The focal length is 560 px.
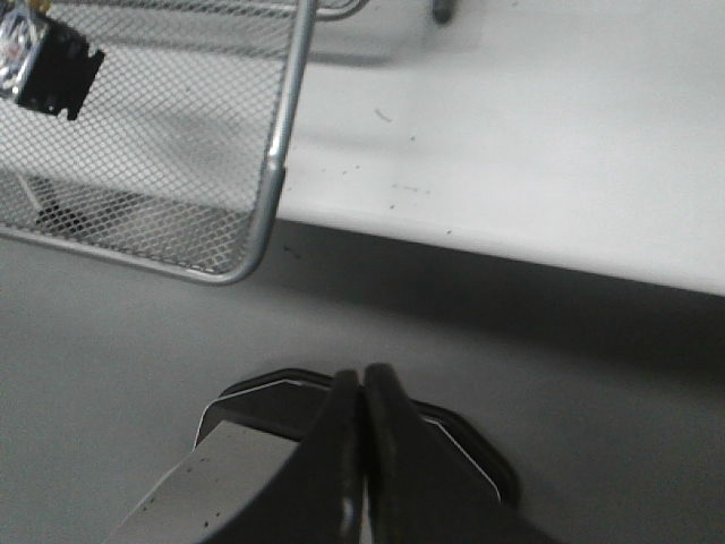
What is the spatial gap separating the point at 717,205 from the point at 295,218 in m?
0.202

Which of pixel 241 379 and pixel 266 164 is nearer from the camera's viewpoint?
pixel 266 164

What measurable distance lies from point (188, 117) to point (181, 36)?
0.168 ft

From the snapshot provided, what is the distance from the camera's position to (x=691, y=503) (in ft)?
2.760

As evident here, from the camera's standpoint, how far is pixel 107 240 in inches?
9.56

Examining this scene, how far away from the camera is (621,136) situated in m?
0.263

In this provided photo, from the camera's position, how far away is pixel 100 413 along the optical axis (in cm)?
114.7

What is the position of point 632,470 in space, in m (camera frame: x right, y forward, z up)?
(0.423, 0.870, -0.327)

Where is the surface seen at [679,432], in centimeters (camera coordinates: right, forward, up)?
(48.8, 85.8, -26.4)

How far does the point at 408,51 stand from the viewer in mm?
296

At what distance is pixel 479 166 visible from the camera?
278 mm

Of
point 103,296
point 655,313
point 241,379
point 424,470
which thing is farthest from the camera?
point 103,296

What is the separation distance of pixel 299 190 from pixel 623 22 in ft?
0.589

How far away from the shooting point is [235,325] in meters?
1.090

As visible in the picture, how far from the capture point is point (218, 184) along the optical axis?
0.315 m

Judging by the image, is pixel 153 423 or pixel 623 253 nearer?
pixel 623 253

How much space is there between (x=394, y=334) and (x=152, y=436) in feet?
1.742

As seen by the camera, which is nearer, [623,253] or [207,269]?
[207,269]

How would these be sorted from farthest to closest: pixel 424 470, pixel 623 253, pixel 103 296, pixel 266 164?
pixel 103 296 > pixel 623 253 > pixel 266 164 > pixel 424 470

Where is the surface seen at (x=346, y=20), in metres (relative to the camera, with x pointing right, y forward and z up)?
(-0.007, 0.308, 0.131)

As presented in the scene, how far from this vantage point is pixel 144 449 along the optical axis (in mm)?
1112

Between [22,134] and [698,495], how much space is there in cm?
97.0

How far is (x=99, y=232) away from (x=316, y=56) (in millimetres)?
148
